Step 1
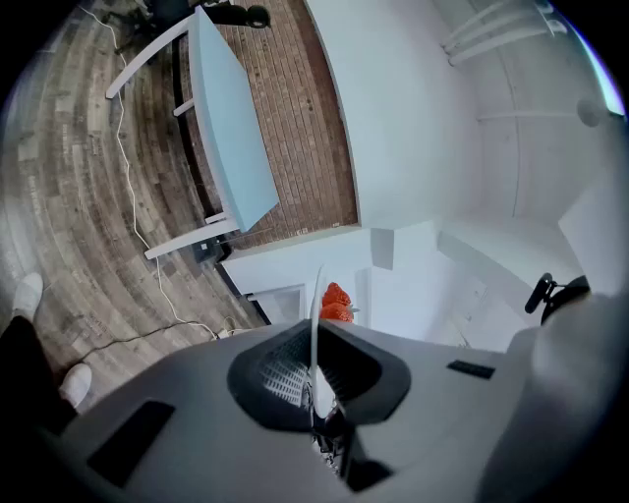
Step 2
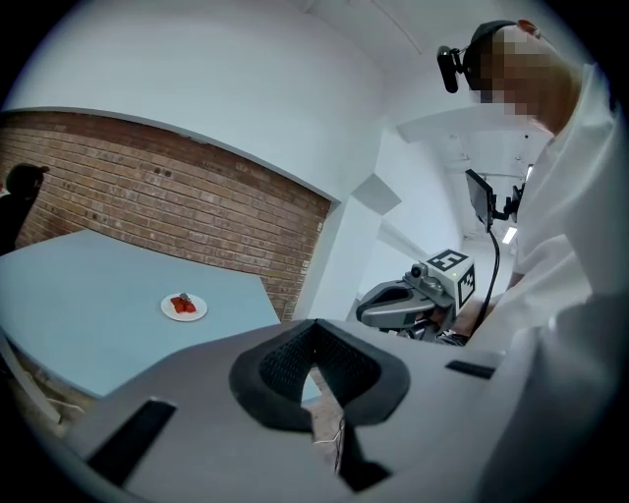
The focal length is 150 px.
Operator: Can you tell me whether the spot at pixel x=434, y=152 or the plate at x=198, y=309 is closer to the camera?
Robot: the plate at x=198, y=309
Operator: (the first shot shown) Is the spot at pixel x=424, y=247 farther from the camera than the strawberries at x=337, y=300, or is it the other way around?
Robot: the spot at pixel x=424, y=247
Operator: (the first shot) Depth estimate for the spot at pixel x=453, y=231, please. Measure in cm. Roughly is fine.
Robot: 108 cm
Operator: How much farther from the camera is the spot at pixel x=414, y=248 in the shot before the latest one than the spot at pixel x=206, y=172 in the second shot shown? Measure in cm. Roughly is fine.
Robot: 51 cm
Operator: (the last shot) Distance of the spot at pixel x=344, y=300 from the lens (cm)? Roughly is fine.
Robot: 114 cm
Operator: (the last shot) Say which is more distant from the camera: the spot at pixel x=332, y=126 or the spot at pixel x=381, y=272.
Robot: the spot at pixel x=381, y=272
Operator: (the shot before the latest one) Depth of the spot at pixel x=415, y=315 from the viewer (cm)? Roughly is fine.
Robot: 194 cm
